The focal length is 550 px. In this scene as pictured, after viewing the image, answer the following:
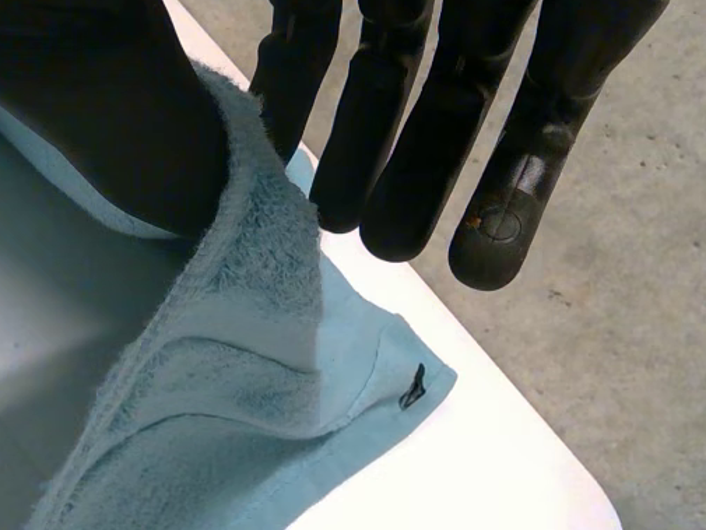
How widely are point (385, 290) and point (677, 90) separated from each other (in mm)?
356

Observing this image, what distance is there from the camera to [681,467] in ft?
2.09

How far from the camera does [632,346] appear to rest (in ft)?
2.07

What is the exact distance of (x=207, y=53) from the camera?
2.204 feet

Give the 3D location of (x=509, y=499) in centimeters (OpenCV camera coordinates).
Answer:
(12.8, 19.3, 45.7)

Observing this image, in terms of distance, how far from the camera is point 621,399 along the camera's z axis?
0.64 metres

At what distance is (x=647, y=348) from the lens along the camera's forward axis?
0.63 metres

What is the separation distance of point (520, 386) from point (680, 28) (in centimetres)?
41.4

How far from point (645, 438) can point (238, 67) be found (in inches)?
26.40

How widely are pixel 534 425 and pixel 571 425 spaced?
6.2cm

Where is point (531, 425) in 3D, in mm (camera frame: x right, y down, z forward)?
(200, 180, 628)

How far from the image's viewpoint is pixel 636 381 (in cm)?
63.6

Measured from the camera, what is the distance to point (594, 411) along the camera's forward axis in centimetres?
65.6

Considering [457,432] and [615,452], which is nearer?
[457,432]

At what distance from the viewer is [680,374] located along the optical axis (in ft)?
2.04

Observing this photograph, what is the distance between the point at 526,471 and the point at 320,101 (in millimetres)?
480

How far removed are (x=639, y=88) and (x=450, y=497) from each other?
457 millimetres

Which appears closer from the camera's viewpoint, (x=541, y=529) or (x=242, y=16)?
(x=541, y=529)

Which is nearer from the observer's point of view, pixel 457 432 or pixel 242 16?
pixel 457 432

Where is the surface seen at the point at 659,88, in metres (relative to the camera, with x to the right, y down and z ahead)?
(0.311, -0.179, 0.581)

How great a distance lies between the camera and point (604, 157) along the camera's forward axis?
0.61 m
